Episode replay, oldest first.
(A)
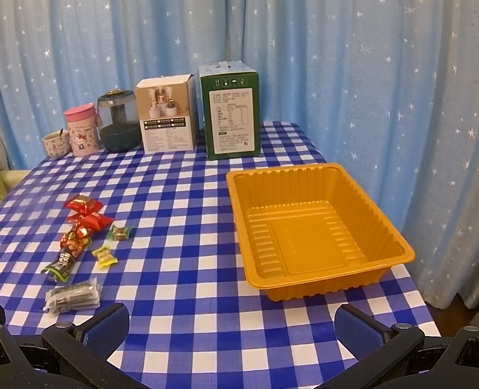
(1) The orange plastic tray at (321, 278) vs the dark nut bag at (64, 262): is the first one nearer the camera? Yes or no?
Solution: yes
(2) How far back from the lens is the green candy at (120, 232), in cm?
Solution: 49.7 cm
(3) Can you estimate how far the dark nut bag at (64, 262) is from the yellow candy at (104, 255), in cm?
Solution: 6.6 cm
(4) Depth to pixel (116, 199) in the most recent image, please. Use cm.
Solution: 60.6 cm
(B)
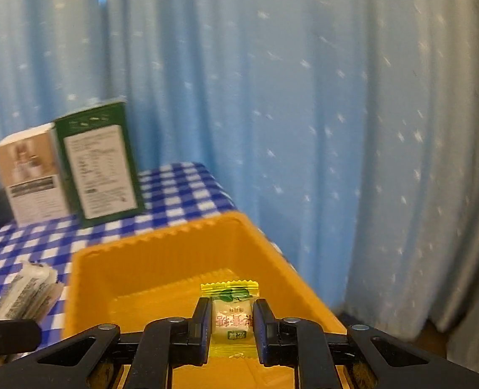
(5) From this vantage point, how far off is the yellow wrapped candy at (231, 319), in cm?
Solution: 13.0 cm
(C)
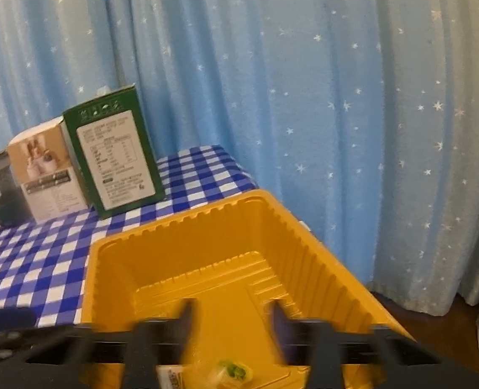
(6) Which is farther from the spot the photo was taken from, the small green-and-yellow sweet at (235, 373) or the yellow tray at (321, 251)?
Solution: the yellow tray
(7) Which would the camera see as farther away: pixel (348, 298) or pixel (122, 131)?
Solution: pixel (122, 131)
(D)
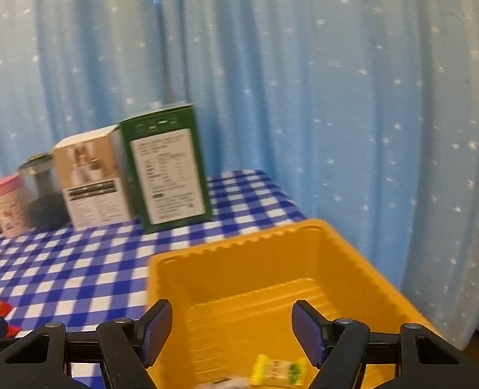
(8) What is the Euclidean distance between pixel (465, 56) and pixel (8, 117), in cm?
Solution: 139.1 cm
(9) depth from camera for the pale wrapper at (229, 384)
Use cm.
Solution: 22.1 cm
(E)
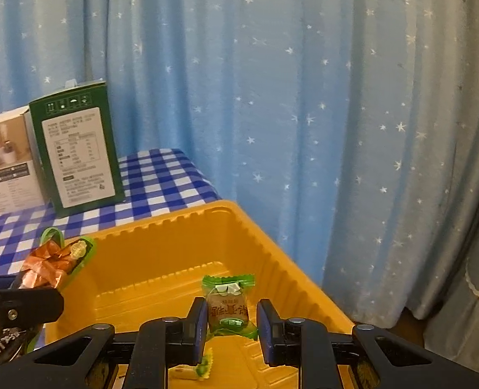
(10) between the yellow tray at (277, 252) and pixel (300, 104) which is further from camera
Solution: pixel (300, 104)
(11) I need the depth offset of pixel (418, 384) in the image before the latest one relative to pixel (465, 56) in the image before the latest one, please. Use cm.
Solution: -56.5 cm
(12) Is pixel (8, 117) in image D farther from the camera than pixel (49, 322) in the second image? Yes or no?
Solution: yes
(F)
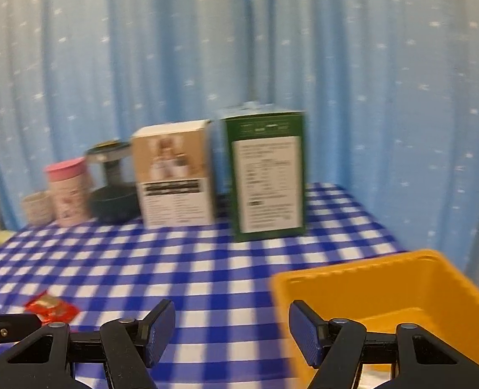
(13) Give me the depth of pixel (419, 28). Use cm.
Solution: 59.6 cm
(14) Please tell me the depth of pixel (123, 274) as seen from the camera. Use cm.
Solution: 43.7 cm
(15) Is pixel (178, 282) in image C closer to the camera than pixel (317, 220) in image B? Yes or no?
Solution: yes
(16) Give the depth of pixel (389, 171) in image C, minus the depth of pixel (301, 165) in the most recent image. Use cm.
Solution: 40.1 cm
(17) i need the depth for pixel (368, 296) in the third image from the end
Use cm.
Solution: 25.7 cm
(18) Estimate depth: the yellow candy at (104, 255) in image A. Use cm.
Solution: 45.0 cm
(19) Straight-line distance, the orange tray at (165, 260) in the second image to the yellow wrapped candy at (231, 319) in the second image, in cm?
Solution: 24.5 cm
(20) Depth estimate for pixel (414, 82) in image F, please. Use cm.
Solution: 65.4 cm
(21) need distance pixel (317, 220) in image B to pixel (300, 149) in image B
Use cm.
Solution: 24.0 cm
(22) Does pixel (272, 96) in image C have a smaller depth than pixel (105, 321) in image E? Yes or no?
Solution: no
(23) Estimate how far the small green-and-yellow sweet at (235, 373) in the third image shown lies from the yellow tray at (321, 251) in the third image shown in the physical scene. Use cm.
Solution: 12.1 cm
